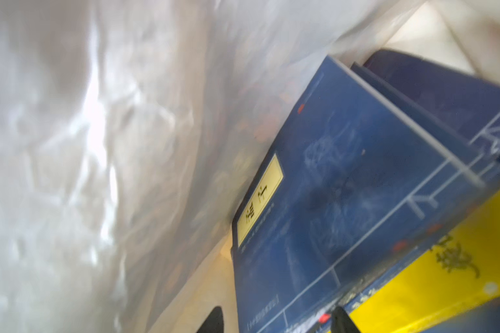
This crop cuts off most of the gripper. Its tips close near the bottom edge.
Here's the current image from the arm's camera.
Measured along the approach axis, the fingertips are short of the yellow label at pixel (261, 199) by 10.6 centimeters.
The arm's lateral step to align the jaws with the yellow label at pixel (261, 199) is 1.5 centimeters left.
